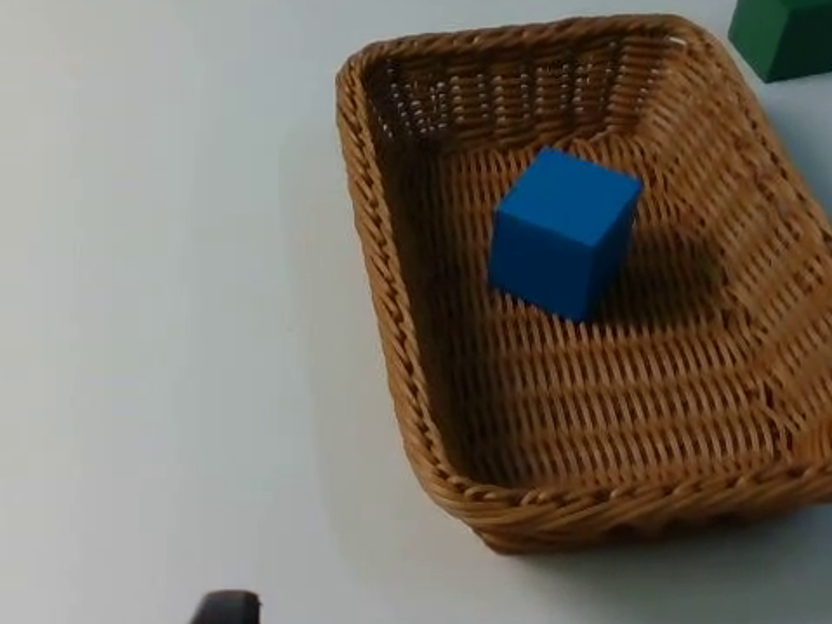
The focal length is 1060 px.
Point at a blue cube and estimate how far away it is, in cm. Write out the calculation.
Location: (563, 233)
Endpoints: (534, 304), (586, 160)
Size in pixels = √((586 − 534)² + (304 − 160)²) = 153 px
True size ≈ 7.1 cm
Depth = focal length × true size / size in pixels = 1060 × 7.1 / 153 = 49.2 cm
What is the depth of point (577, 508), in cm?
38.1
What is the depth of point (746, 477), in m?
0.38
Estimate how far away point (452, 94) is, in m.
0.58
